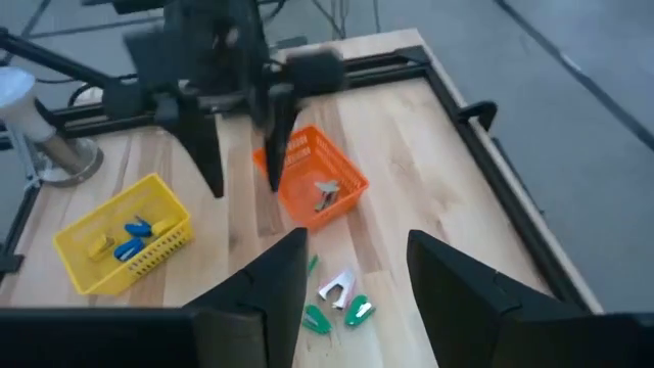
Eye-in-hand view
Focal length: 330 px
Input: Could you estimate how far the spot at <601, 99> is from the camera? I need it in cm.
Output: 181.3 centimeters
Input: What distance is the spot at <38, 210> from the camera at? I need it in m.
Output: 0.536 meters
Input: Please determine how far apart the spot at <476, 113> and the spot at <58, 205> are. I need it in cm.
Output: 71.5 centimeters
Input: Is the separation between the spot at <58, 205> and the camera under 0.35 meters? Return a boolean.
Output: false
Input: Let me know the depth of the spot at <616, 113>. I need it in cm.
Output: 173.8 centimeters
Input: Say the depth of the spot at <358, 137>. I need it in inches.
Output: 23.1 inches
